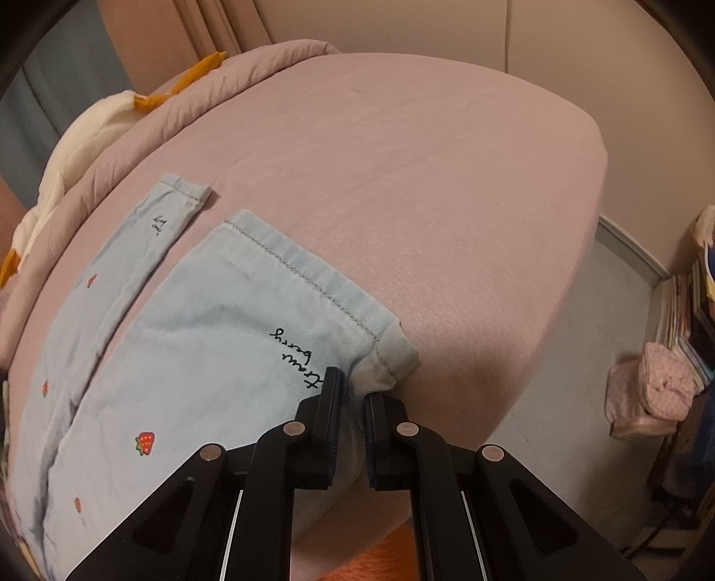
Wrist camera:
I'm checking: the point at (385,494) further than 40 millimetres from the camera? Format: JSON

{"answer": true}

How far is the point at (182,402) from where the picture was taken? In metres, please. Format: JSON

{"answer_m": 0.11}

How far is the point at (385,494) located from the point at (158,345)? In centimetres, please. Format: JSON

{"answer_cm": 14}

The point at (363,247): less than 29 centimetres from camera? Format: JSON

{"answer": true}

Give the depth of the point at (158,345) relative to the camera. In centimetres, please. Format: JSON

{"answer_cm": 13}

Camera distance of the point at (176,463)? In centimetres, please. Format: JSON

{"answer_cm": 10}

